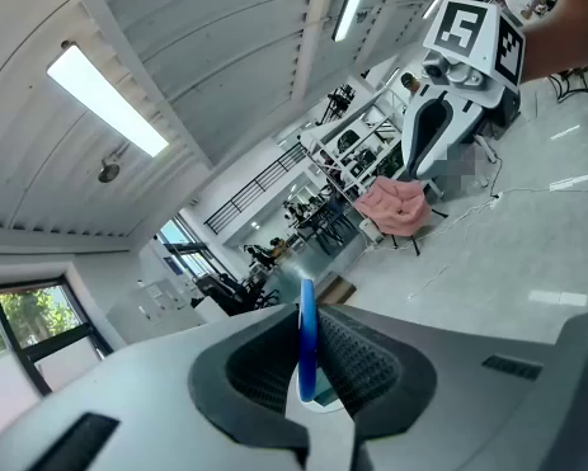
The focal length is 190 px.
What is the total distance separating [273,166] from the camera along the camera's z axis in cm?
587.3

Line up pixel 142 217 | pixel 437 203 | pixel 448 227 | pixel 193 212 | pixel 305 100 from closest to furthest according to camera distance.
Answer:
1. pixel 448 227
2. pixel 437 203
3. pixel 142 217
4. pixel 305 100
5. pixel 193 212

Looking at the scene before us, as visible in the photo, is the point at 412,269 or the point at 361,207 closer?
the point at 412,269

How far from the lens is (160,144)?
156.6cm

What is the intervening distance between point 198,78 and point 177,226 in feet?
16.80

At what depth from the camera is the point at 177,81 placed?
4.753 feet

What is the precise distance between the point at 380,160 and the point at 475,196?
1584 mm

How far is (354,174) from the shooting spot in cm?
308.1

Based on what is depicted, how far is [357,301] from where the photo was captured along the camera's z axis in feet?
8.27

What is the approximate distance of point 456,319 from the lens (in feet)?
3.83

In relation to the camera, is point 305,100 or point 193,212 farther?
point 193,212

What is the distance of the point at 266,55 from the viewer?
1.89 metres

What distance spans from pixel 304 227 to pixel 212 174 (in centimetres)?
211.8

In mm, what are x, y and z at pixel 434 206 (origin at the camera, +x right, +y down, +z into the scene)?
(2244, -419, 2594)

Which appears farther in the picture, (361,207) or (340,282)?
(340,282)

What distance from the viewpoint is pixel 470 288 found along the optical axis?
122.9 cm

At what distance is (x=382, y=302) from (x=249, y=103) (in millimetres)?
3408

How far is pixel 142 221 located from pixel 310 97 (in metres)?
4.05

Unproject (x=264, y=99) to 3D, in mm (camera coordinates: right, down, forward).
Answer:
(-524, -2287, 2760)

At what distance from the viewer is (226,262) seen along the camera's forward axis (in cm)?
576.4

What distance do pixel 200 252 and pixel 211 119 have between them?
4447 mm

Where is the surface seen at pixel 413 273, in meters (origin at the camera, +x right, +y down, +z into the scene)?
(1.384, 0.476, 2.017)

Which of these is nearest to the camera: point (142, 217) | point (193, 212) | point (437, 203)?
point (437, 203)
